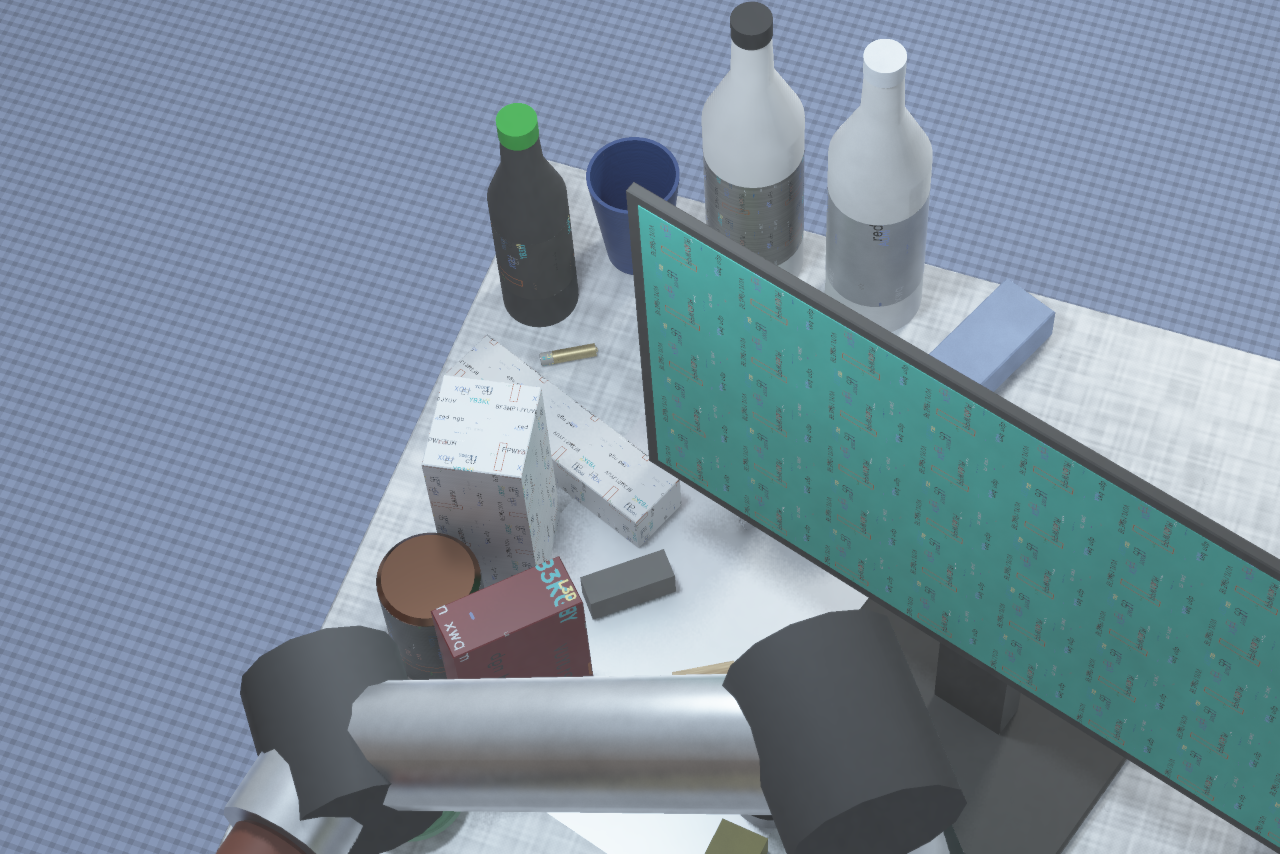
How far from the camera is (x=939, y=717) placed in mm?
1981

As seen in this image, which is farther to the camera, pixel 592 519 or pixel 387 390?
pixel 387 390

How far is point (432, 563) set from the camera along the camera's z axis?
1.949 m

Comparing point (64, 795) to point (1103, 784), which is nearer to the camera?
point (1103, 784)

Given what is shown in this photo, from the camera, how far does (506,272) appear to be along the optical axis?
2124 mm

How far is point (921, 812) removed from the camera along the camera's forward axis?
1.428 meters

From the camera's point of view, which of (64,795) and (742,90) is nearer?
(742,90)

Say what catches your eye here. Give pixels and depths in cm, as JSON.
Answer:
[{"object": "battery", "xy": [568, 354], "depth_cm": 215.0}, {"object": "bottle", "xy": [531, 225], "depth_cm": 205.5}]

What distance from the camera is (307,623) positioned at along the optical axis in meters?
2.919

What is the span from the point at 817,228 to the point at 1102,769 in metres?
1.282

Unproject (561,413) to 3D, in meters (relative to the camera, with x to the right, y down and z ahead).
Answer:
(-0.059, -0.010, 2.087)

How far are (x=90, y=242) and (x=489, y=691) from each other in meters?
1.749

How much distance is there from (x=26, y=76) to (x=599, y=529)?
1494 millimetres

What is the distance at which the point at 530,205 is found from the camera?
204.4cm

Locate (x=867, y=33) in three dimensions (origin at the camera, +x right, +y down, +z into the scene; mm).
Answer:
(269, -465, 3280)

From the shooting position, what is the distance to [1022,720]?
1.977 metres

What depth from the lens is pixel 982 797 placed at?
194.8 centimetres

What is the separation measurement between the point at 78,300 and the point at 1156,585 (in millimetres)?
1788
